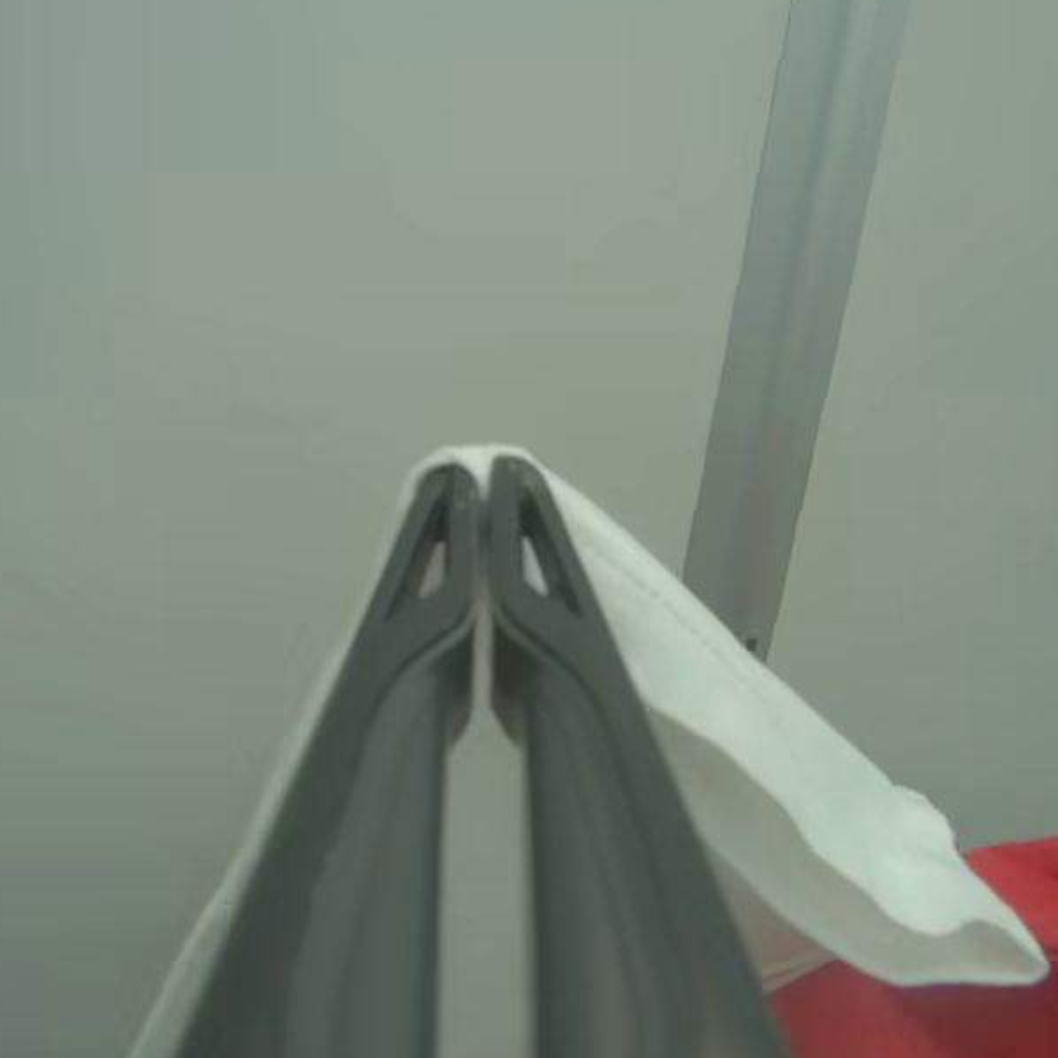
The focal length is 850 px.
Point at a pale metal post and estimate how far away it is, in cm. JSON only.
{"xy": [803, 236], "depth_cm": 43.4}
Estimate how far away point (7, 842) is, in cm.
38.3
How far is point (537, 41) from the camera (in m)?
0.36
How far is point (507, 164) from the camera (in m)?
0.38
